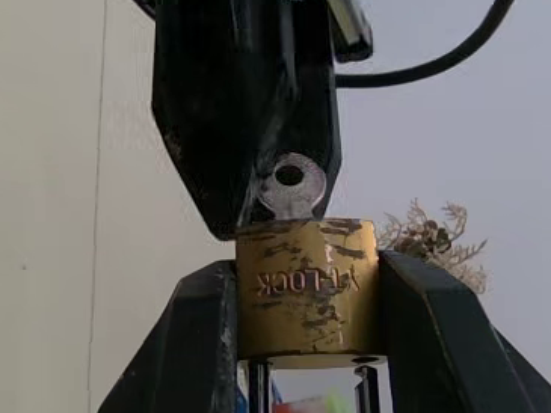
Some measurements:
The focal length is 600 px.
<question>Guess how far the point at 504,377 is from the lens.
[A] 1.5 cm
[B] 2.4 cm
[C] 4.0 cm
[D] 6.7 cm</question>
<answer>[D] 6.7 cm</answer>
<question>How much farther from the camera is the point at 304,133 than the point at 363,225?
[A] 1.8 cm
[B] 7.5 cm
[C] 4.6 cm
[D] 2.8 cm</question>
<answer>[D] 2.8 cm</answer>
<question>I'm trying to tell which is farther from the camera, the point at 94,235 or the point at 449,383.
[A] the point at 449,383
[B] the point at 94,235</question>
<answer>[B] the point at 94,235</answer>
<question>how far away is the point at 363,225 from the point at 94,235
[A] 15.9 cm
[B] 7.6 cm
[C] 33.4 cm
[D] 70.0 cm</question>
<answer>[C] 33.4 cm</answer>
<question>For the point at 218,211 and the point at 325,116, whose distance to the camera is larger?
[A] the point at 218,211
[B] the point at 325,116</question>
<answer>[B] the point at 325,116</answer>
